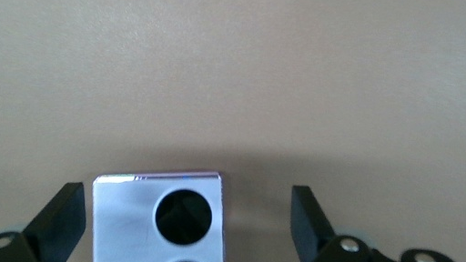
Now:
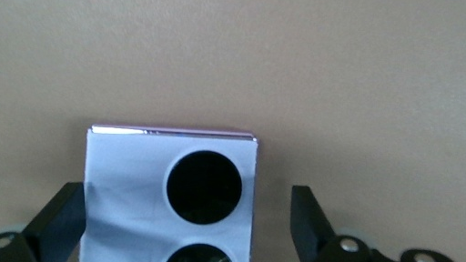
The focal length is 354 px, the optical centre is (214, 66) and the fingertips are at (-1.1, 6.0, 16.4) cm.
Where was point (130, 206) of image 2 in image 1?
[129, 236]
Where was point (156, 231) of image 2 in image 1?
[149, 254]
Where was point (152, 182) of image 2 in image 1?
[144, 216]
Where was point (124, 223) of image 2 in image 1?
[124, 250]
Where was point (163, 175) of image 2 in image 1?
[152, 209]
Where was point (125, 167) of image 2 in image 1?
[123, 207]
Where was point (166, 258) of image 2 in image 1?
out of view
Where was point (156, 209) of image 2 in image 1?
[148, 237]
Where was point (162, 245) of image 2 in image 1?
out of view
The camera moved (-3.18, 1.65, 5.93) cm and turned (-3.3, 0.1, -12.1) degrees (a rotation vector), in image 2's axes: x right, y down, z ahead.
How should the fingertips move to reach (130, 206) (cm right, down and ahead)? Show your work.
Match in image 1: (129, 236)
Lens distortion: small
Corrected for the turn = (129, 236) rotated by (3.3, -0.1, 12.1) degrees = (100, 191)
Disparity in x = 100 − 130 = -30 px
Pixels from centre = 100 − 214 = -114 px
Depth = (focal length × move right − pixels from centre × move ahead) / disparity = (354 × (-3.18) − (-114) × 5.93) / (-30) = (-1125.72 − (-676.02)) / (-30) = -449.7 / (-30) = 15.0 cm
Right of the camera = (x − centre x) × depth / focal length = (130 − 214) × 15.0 / 354 = -3.6 cm
Down from the camera = (y − centre y) × depth / focal length = (206 − 66) × 15.0 / 354 = 5.9 cm
From the fingertips = (right, down, depth) − fingertips = (-3.6, 5.9, 15.0) − (-1.1, 6.0, 16.4) = (-2.5, -0.1, -1.4) cm
Between the fingers? maybe
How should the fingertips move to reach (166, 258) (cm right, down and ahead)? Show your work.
Match in image 1: out of view, so can't triangulate
Depth by eye ≈ 15.2 cm
Right of the camera ≈ -2.1 cm
Down from the camera ≈ 8.4 cm
From the fingertips = (right, down, depth) − fingertips = (-2.1, 8.4, 15.2) − (-1.1, 6.0, 16.4) = (-1.0, 2.4, -1.2) cm
Between the fingers? no
